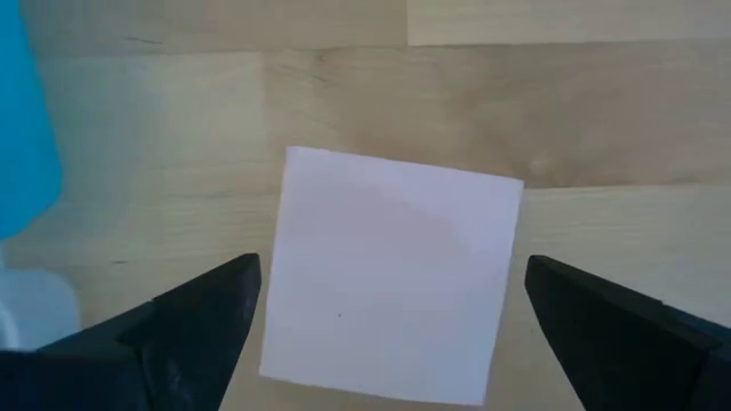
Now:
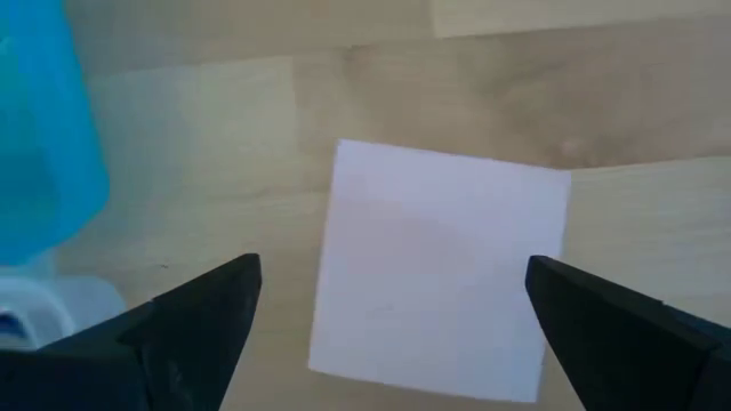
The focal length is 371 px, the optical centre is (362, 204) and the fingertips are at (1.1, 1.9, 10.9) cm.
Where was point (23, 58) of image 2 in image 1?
out of view
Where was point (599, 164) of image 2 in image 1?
[567, 184]
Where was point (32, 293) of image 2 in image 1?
out of view
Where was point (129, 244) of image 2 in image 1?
[83, 239]
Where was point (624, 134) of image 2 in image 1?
[593, 155]
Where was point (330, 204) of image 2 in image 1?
[280, 209]
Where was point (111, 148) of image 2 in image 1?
[66, 139]
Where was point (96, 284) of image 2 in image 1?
[49, 279]
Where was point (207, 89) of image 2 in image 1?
[168, 83]
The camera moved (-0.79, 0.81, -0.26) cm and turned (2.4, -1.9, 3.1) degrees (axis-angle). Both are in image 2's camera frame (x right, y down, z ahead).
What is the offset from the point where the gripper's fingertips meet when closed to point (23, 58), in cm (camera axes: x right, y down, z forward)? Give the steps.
In image 1: out of view, so can't triangulate
Estimated depth ≈ 9.3 cm
Right of the camera = (x − centre x) × depth / focal length = (23 − 362) × 9.3 / 371 = -8.5 cm
Down from the camera = (y − centre y) × depth / focal length = (58 − 204) × 9.3 / 371 = -3.7 cm
Offset = (right, down, depth) − fingertips = (-8.5, -3.7, 9.3) − (1.1, 1.9, 10.9) = (-9.6, -5.6, -1.6) cm
Would closing now pinch that exact spot? no
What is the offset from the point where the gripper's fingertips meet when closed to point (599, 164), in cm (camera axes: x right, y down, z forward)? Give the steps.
In image 1: (567, 184)
Lens distortion: small
Corrected for the turn = (567, 184) rotated by (-2.4, 1.9, -3.1) degrees = (582, 188)
Shift in y = 188 − 164 = 24 px
Pixels from centre = 188 − 204 = -16 px
Depth = (focal length × move down − pixels from centre × move ahead) / shift = (371 × 0.81 − (-16) × (-0.26)) / 24 = (300.51 − 4.16) / 24 = 296.35 / 24 = 12.3 cm
Right of the camera = (x − centre x) × depth / focal length = (599 − 362) × 12.3 / 371 = 7.9 cm
Down from the camera = (y − centre y) × depth / focal length = (164 − 204) × 12.3 / 371 = -1.3 cm
Offset = (right, down, depth) − fingertips = (7.9, -1.3, 12.3) − (1.1, 1.9, 10.9) = (6.8, -3.2, 1.4) cm
Would closing now pinch that exact spot? no
